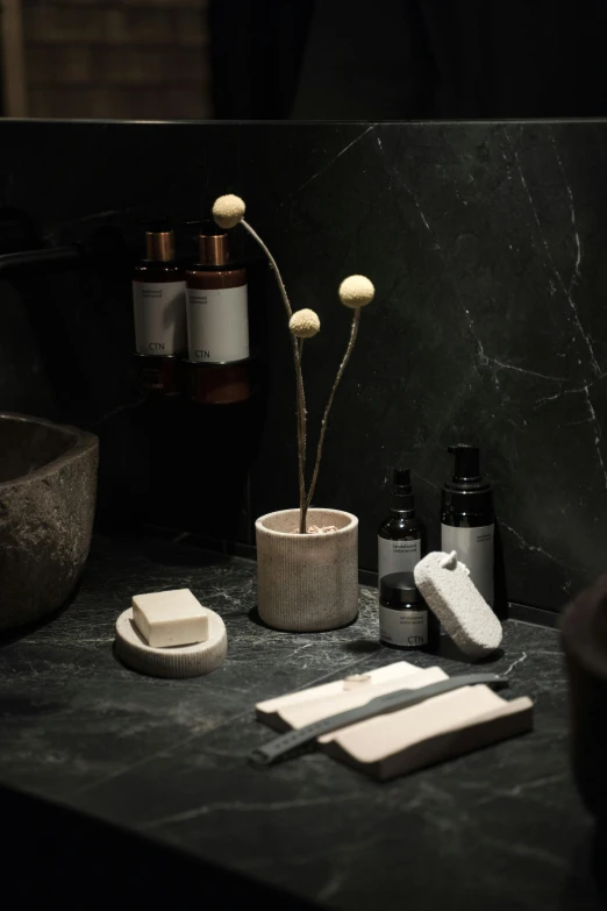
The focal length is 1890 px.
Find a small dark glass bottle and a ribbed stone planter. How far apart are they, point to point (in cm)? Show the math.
Small dark glass bottle: at (158, 312), depth ~ 187.0 cm
Ribbed stone planter: at (307, 570), depth ~ 173.5 cm
Offset across the image ~ 28.7 cm
Depth offset = 187.0 - 173.5 = 13.5 cm
Total distance = sqrt(offset across the image**2 + depth offset**2) = sqrt(28.7**2 + 13.5**2) = 31.7 cm
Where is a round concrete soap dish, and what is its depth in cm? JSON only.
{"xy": [173, 654], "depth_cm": 165.0}
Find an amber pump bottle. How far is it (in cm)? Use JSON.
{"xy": [216, 322], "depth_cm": 183.2}
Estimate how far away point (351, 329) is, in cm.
182.0
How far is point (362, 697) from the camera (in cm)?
156.9
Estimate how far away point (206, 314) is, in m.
1.831
